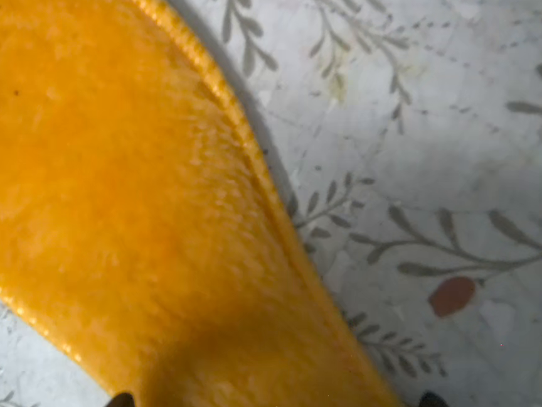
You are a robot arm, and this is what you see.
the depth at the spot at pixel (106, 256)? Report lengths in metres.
0.11 m
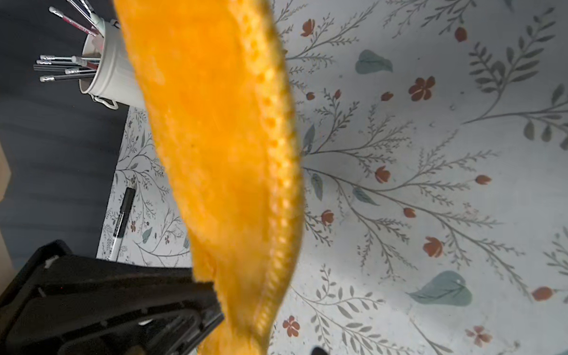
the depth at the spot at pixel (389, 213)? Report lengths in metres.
0.24 m
